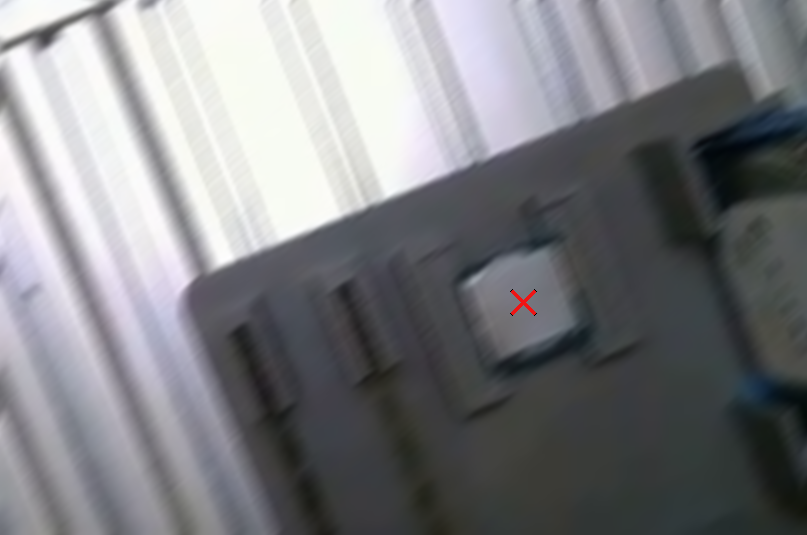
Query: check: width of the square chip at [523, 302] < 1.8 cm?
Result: No.
